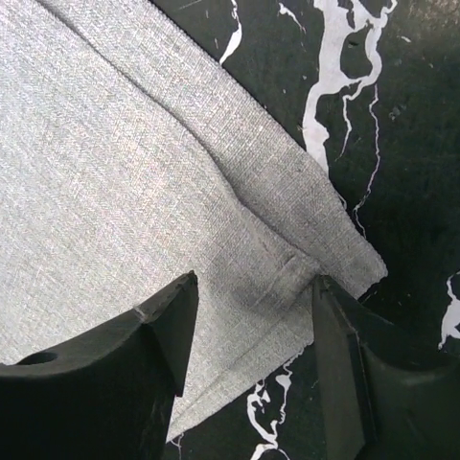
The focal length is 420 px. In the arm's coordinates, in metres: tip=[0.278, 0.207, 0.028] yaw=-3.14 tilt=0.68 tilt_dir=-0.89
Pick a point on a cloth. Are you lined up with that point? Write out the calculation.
Cloth: at (84, 172)
Spot straight below the gripper: (269, 267)
Error right in the image ≈ -0.091 m
Error up in the image ≈ 0.029 m
Image right, in the arm's axes = (cos(yaw), sin(yaw)) = (cos(-3.14), sin(-3.14)) = (-1.000, -0.002)
Image up, in the arm's axes = (-sin(yaw), cos(yaw)) = (0.002, -1.000)
Move = error right × image right + error up × image up = -0.091 × (-1.000, -0.002) + 0.029 × (0.002, -1.000) = (0.091, -0.029) m
Goal = tip + move = (0.278, 0.207) + (0.091, -0.029) = (0.369, 0.178) m
Distance to move = √(0.091² + (-0.029)²) = 0.096 m
Lined up (within 0.02 m)? 0.096 ≥ 0.02, so no
